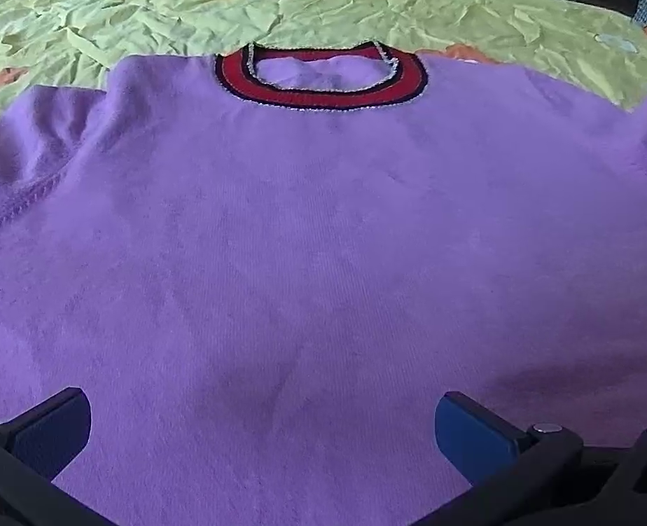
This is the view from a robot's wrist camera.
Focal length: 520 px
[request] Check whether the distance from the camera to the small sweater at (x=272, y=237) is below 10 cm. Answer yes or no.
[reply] no
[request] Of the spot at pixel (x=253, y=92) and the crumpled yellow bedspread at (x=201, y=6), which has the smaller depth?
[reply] spot at pixel (x=253, y=92)
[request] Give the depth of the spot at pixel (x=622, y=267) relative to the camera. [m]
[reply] 0.253
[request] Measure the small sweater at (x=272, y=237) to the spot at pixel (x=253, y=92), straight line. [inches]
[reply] 6.3
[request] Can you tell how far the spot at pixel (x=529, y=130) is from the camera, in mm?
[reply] 344
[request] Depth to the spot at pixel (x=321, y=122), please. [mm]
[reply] 333
